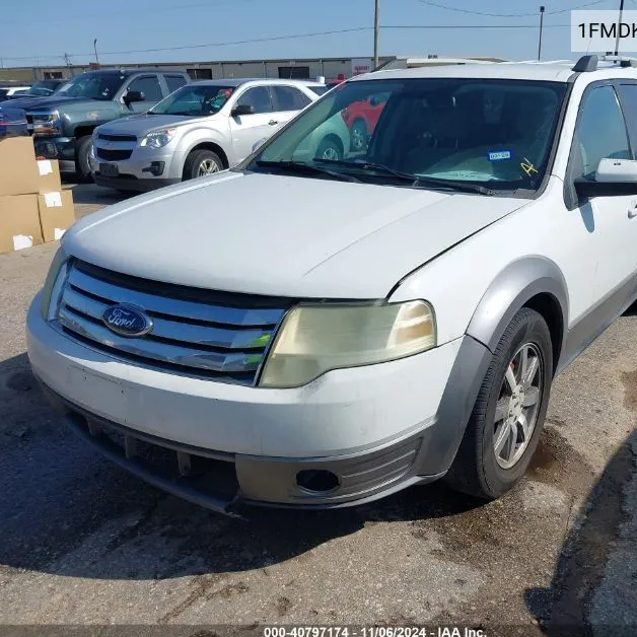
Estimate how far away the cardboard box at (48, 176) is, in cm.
755.1
